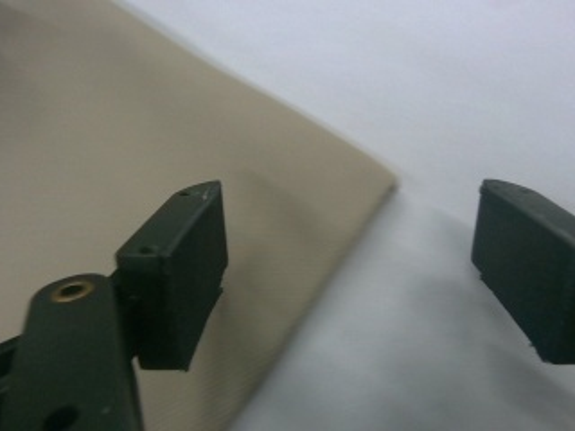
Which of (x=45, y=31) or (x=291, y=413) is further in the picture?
(x=45, y=31)

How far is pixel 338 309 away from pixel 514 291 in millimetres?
47

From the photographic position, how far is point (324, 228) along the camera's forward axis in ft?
0.396

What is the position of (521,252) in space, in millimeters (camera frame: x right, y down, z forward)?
(48, 8, 76)

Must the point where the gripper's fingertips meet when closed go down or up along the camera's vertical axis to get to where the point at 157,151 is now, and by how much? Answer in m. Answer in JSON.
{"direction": "up", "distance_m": 0.027}

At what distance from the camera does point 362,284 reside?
112 millimetres

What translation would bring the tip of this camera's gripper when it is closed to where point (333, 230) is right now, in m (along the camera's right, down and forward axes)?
(-0.005, -0.002, 0.009)

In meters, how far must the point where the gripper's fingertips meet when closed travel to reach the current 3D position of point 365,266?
0.010

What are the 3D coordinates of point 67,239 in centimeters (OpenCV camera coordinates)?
(-6.5, 0.7, 12.1)

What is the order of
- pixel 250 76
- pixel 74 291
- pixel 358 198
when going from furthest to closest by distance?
1. pixel 250 76
2. pixel 358 198
3. pixel 74 291

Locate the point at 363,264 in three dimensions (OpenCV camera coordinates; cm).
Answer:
(2.3, 1.5, 11.4)

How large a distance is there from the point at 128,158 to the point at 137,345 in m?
0.077

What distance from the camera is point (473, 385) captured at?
0.095 meters

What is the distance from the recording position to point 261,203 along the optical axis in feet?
0.380

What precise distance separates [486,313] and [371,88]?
8.5 centimetres

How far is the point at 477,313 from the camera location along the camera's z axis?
10.1cm

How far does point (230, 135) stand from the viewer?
0.428 feet

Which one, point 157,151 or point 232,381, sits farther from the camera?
point 157,151

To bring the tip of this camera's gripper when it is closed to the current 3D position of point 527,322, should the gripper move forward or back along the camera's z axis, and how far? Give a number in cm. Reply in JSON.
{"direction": "back", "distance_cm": 3.6}

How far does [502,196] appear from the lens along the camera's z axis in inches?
3.23

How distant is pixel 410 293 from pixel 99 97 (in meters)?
0.138

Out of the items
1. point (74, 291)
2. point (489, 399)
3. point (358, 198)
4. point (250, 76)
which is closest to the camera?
point (74, 291)

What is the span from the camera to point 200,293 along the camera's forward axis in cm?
8.3

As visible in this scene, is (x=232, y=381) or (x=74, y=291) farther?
(x=232, y=381)

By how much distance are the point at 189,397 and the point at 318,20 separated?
14.3cm

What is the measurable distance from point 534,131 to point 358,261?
71 mm

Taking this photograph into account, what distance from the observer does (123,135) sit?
139 millimetres
